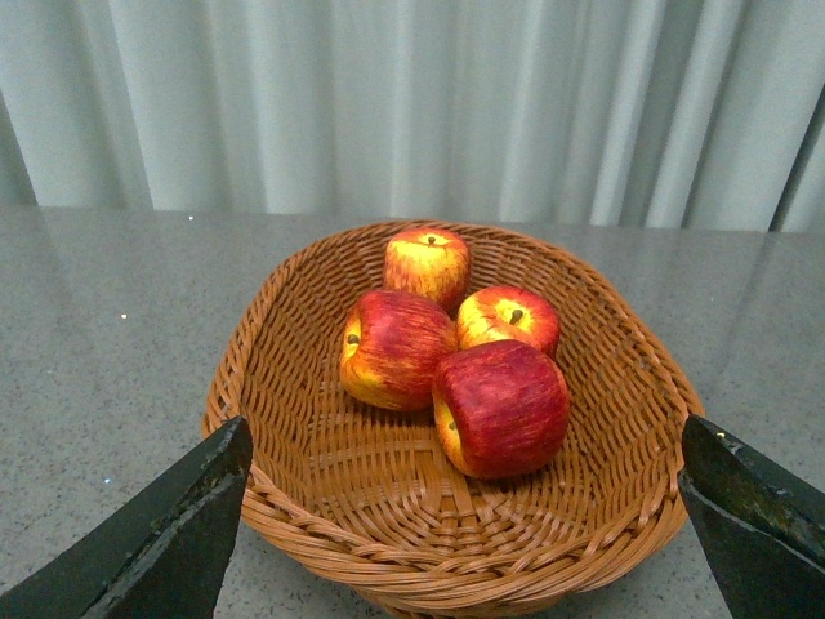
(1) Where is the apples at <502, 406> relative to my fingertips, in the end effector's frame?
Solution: right by 1.3 inches, down by 3.3 inches, forward by 4.2 inches
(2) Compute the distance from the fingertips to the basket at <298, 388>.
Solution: 9.1 inches
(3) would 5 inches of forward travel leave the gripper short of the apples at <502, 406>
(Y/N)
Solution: N
